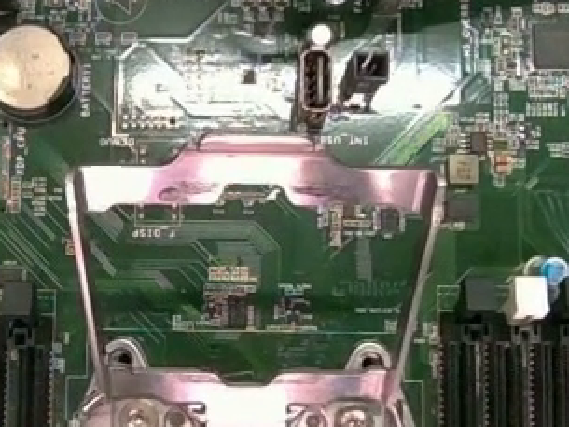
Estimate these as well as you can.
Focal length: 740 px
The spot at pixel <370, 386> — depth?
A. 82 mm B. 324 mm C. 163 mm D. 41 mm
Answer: C
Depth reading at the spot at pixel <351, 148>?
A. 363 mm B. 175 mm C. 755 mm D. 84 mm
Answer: B
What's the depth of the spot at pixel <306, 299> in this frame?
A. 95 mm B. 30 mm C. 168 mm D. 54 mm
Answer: C
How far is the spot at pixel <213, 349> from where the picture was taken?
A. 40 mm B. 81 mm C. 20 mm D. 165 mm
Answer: D
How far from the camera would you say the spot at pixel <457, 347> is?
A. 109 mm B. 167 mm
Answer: B
